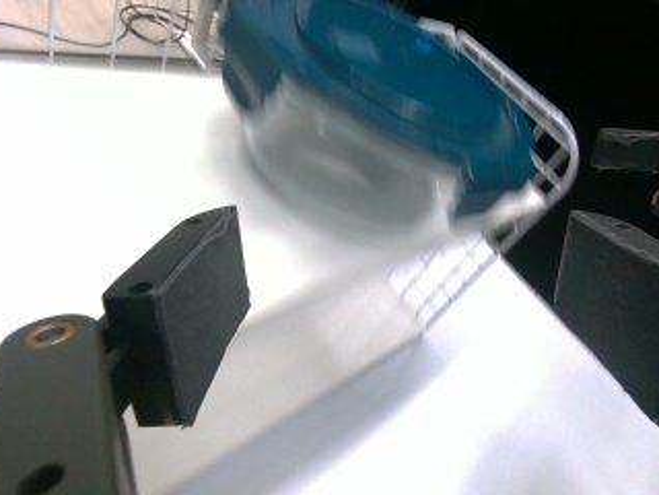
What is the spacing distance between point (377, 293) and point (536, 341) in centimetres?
23.6

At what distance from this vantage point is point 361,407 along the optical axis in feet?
1.286

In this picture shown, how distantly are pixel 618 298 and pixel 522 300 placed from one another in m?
0.557

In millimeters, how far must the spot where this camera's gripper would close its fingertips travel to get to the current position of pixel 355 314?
342

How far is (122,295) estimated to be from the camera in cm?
7.3

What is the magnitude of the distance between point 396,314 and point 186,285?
0.400 m

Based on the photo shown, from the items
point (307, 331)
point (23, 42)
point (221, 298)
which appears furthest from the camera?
point (23, 42)

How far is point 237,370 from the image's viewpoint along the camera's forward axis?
35.6 cm

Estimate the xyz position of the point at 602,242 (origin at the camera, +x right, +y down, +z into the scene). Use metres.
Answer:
(0.057, -0.001, 0.088)

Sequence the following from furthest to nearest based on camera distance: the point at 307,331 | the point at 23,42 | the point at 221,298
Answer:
1. the point at 23,42
2. the point at 307,331
3. the point at 221,298

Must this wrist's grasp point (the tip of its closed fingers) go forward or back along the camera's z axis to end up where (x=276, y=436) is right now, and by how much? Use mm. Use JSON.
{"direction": "forward", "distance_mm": 241}

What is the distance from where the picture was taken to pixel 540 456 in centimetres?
43.0

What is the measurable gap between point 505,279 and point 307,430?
0.379 m

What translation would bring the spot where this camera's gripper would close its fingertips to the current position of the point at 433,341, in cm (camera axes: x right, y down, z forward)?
(9.8, 10.7, 37.1)

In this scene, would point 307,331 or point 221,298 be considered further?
point 307,331

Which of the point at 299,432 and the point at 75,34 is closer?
the point at 299,432

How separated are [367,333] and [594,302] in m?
0.349

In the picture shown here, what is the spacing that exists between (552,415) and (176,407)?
1.659 feet

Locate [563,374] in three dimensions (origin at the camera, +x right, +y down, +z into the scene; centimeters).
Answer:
(28.9, 15.7, 52.6)

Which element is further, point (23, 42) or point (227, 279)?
point (23, 42)

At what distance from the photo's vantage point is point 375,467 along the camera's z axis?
36.0 centimetres

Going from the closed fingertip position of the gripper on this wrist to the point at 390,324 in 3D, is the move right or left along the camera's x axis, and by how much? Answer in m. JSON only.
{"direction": "right", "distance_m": 0.047}

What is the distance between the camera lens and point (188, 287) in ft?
0.267

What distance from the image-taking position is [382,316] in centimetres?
45.4

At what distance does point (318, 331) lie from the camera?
412 millimetres

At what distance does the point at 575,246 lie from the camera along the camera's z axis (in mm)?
96

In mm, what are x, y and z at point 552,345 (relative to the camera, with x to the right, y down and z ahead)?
(291, 128, 556)
